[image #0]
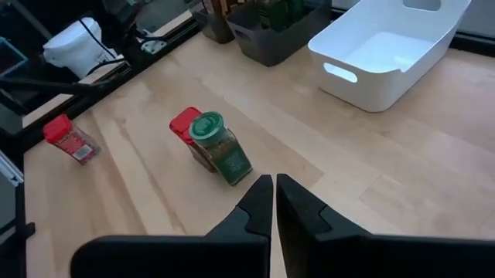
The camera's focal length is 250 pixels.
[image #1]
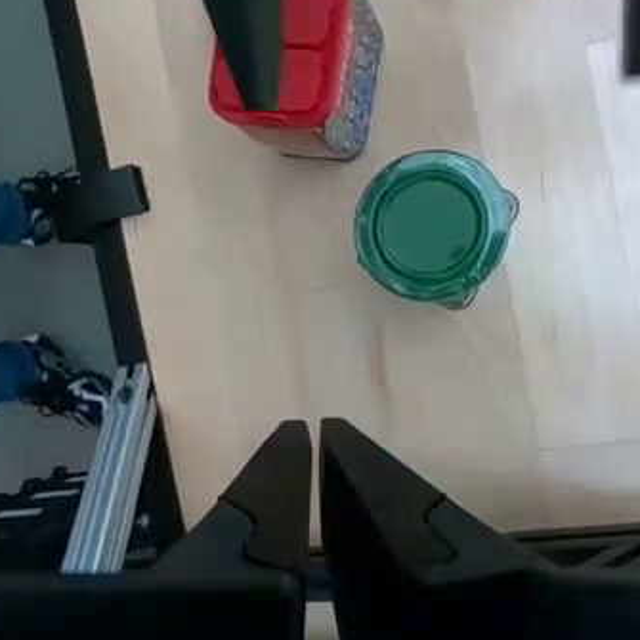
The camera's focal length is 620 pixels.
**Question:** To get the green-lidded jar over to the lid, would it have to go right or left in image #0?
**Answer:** Left.

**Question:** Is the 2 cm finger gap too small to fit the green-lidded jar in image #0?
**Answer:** Yes.

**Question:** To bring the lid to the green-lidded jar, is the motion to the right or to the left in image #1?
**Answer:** Right.

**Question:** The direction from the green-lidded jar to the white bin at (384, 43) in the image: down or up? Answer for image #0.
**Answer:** Up.

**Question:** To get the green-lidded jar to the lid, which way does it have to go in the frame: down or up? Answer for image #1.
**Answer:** Up.

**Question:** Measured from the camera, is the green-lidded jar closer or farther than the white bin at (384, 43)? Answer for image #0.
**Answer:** Closer.

